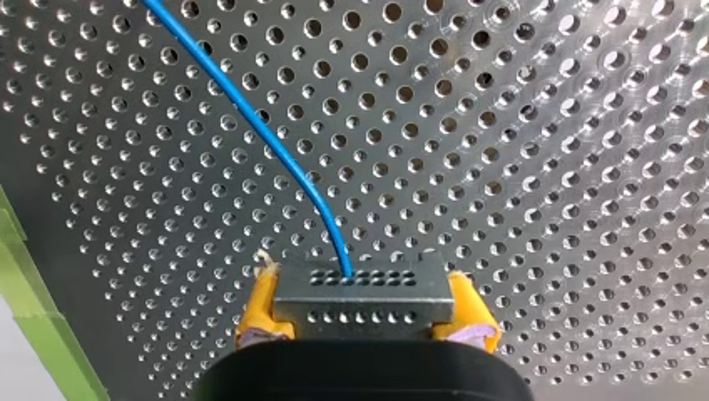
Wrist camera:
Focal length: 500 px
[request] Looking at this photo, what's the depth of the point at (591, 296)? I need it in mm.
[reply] 306mm
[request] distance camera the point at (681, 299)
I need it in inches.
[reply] 11.8in
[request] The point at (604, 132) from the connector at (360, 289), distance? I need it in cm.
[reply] 19.3cm
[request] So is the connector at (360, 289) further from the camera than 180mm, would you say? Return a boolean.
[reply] false
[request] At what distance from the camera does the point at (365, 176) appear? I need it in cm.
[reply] 28.7cm
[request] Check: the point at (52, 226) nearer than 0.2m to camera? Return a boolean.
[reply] false
